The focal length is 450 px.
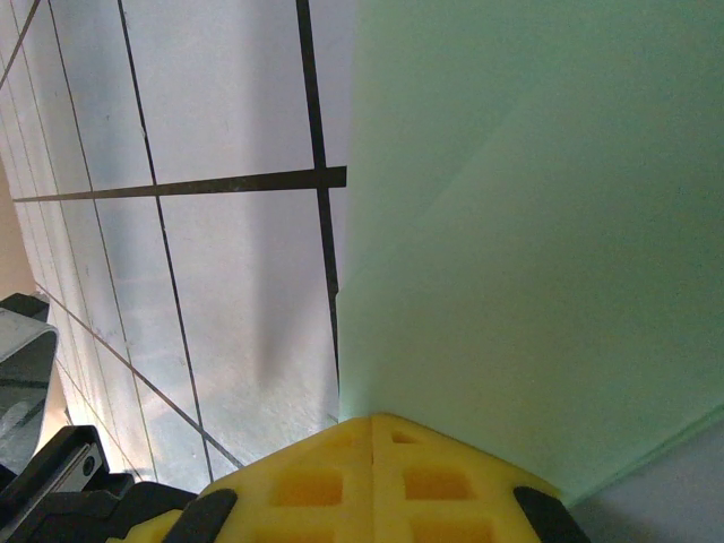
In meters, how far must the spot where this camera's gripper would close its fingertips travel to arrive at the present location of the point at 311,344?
0.027

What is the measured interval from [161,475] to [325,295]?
0.233 m

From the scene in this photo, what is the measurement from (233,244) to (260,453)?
0.070 meters

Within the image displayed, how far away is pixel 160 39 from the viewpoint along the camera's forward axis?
0.132m

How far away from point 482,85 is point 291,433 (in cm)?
10.3

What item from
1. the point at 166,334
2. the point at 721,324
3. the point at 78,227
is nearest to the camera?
the point at 721,324

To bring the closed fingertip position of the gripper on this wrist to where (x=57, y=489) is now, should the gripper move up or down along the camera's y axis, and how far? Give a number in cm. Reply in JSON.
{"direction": "down", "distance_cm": 2.9}

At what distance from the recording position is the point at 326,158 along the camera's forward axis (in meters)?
0.088

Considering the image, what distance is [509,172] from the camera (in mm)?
61

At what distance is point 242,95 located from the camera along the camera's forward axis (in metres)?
0.105

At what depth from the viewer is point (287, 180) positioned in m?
0.100

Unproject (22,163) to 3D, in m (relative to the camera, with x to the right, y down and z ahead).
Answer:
(-0.310, -0.103, 0.404)

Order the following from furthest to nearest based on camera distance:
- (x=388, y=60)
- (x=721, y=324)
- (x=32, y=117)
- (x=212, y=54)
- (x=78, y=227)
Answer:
(x=32, y=117) > (x=78, y=227) > (x=212, y=54) > (x=388, y=60) > (x=721, y=324)

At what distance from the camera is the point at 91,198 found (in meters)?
0.240

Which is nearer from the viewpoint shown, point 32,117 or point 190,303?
point 190,303

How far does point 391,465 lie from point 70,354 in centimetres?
49.2

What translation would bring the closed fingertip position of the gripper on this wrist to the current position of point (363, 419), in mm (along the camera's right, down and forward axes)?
(-2, -7, -6)

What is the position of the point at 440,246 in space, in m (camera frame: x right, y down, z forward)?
(0.013, -0.005, 0.072)

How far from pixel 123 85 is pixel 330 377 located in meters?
0.137

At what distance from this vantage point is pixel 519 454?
7.0 centimetres

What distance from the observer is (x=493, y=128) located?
0.061 m

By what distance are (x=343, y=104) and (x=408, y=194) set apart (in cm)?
2.2

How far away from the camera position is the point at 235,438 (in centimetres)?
16.0

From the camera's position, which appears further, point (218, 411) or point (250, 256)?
point (218, 411)

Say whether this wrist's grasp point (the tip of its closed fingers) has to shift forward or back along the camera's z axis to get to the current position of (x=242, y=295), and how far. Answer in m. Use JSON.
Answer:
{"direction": "forward", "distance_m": 0.037}

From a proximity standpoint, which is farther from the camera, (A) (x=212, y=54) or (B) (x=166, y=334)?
(B) (x=166, y=334)

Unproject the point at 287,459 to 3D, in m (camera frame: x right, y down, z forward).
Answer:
(-0.012, 0.030, 0.072)
